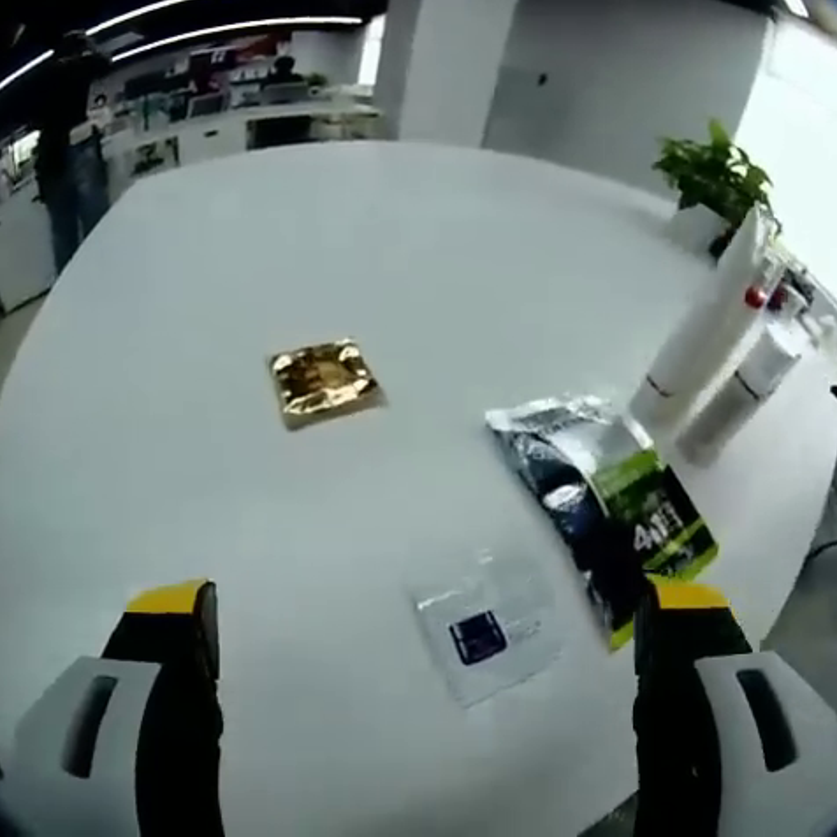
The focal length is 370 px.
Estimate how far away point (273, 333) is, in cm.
25.6
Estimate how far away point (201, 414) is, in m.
0.205
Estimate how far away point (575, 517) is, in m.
0.191
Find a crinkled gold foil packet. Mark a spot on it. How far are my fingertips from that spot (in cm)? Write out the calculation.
Where the fingertips would meet: pixel (408, 569), depth ≈ 12.4 cm
Crinkled gold foil packet: pixel (322, 380), depth ≈ 23.3 cm
Ahead = object depth - fingertip depth = 23.3 - 12.4 = 10.9 cm
Right of the fingertips ≈ -5.7 cm
Down from the fingertips ≈ -8.0 cm
Distance = sqrt(ahead^2 + right^2 + down^2) = sqrt(10.9^2 + (-5.7)^2 + (-8.0)^2) = 14.7 cm
